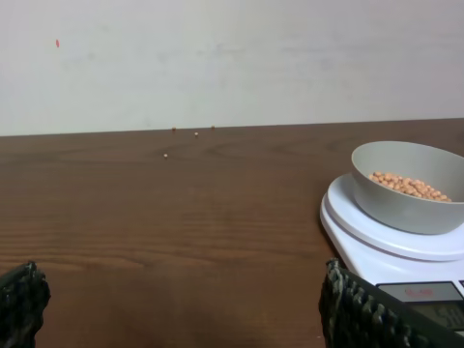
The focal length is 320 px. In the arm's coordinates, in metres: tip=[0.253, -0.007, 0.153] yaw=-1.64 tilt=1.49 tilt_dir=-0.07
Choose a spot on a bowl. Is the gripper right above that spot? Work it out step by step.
Bowl: at (419, 216)
Going straight down, the gripper lands: below the picture
Error right in the picture ~ 0.201 m
Error up in the picture ~ 0.149 m
Picture right, in the arm's axes = (cos(yaw), sin(yaw)) = (cos(-1.64), sin(-1.64)) = (-0.069, -0.998)
Picture up, in the arm's axes = (-sin(yaw), cos(yaw)) = (0.998, -0.069)
Move = error right * picture right + error up * picture up = 0.201 * (-0.069, -0.998) + 0.149 * (0.998, -0.069) = (0.135, -0.211) m
Goal = tip + move = (0.253, -0.007) + (0.135, -0.211) = (0.388, -0.218) m
Distance to move = sqrt(0.135**2 + (-0.211)**2) = 0.250 m
Lined up (within 0.02 m)? 0.250 >= 0.02, so no
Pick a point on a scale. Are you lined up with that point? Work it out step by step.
Scale: at (431, 270)
Going straight down, the gripper lands: below the picture
Error right in the picture ~ 0.213 m
Error up in the picture ~ 0.127 m
Picture right, in the arm's axes = (cos(yaw), sin(yaw)) = (cos(-1.64), sin(-1.64)) = (-0.069, -0.998)
Picture up, in the arm's axes = (-sin(yaw), cos(yaw)) = (0.998, -0.069)
Move = error right * picture right + error up * picture up = 0.213 * (-0.069, -0.998) + 0.127 * (0.998, -0.069) = (0.112, -0.221) m
Goal = tip + move = (0.253, -0.007) + (0.112, -0.221) = (0.365, -0.228) m
Distance to move = sqrt(0.112**2 + (-0.221)**2) = 0.248 m
Lined up (within 0.02 m)? 0.248 >= 0.02, so no
